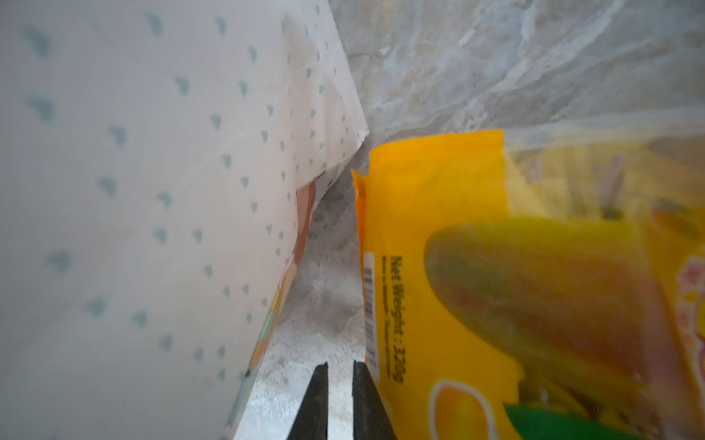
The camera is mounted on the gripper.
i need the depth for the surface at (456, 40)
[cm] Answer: 15.7 cm
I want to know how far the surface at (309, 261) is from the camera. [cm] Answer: 19.5 cm
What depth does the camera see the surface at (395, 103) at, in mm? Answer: 173 mm
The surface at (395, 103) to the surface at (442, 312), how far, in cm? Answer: 14.5 cm
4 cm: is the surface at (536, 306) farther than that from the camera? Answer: Yes
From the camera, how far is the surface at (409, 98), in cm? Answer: 16.8 cm
